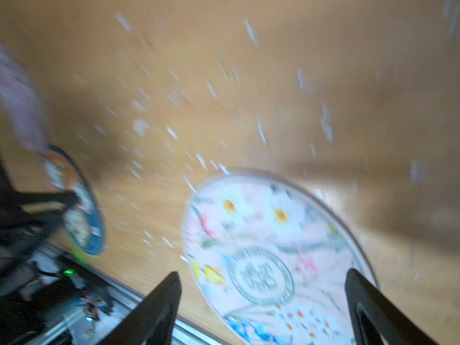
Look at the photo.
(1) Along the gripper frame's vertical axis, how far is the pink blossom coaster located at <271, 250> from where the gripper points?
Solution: down: 3.1 centimetres
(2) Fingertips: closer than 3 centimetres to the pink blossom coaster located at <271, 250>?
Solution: no
